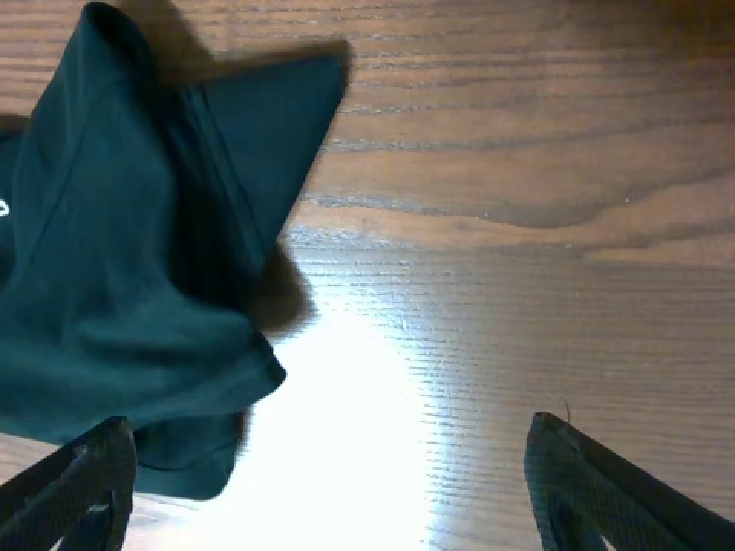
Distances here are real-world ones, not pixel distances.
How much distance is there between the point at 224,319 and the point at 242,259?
0.037 m

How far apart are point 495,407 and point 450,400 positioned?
22mm

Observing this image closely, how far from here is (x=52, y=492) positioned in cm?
6.4

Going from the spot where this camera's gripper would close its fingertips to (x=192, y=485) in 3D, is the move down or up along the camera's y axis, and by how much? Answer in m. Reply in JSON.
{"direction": "down", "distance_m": 0.078}

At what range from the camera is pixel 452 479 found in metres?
0.271

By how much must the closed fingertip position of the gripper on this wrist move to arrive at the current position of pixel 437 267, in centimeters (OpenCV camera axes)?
(4.1, -3.9, 15.0)

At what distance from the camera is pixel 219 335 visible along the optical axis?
221 millimetres

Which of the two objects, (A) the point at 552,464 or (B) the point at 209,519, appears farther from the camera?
(B) the point at 209,519

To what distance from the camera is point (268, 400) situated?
0.272m

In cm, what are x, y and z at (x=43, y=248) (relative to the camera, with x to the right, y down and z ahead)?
(-15.6, -1.3, 22.6)

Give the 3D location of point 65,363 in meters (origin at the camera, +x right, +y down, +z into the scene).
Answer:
(-0.147, 0.043, 0.229)

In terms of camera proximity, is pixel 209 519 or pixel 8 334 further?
pixel 209 519

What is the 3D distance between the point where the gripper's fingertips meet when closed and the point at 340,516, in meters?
0.217

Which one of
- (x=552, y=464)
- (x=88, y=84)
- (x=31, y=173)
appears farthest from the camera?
(x=31, y=173)

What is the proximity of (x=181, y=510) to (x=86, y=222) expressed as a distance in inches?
7.38

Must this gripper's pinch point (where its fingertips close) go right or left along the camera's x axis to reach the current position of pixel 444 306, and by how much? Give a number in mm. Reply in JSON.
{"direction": "right", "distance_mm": 46}

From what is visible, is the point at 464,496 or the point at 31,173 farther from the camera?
the point at 464,496

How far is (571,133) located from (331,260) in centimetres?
12.3

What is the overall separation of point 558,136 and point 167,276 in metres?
0.182

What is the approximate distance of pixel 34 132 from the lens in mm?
224

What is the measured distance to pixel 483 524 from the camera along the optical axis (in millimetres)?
276

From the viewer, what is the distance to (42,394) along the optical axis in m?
0.236

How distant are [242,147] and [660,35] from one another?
182mm

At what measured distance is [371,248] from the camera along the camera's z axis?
0.245 metres

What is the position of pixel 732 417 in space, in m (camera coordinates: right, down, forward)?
(0.170, 0.066, 0.246)

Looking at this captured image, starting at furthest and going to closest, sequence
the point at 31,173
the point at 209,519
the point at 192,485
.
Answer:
the point at 209,519, the point at 192,485, the point at 31,173

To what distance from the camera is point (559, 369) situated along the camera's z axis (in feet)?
0.820
